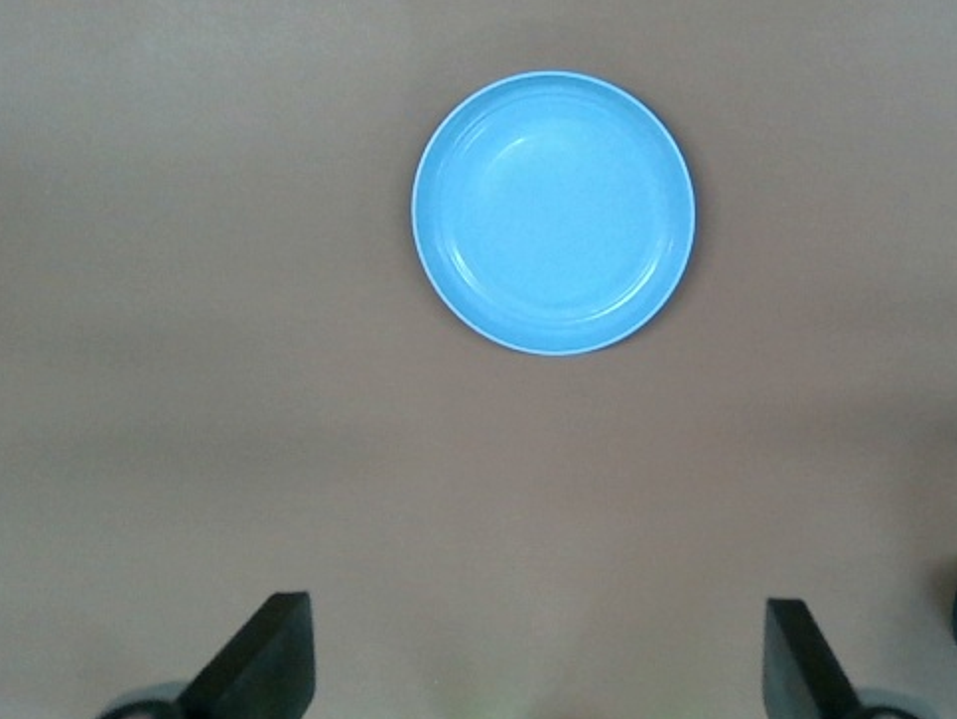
<question>Figure out the distance from the fingertips to the blue plate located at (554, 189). (Unit: inches)</question>
<answer>About 16.5 inches</answer>
